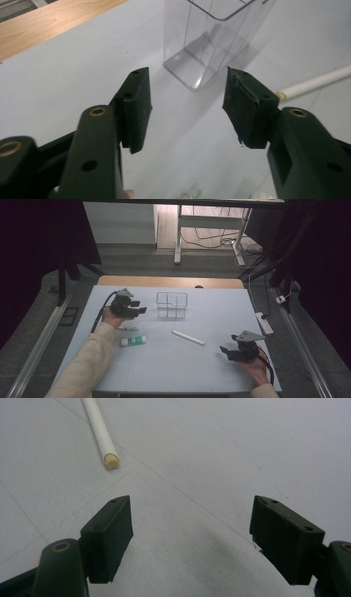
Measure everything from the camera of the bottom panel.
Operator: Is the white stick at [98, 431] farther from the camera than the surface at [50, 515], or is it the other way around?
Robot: The white stick at [98, 431] is more distant.
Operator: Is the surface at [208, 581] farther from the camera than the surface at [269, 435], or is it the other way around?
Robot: The surface at [269, 435] is more distant.
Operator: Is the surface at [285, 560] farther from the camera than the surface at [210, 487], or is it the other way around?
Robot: The surface at [210, 487] is more distant.
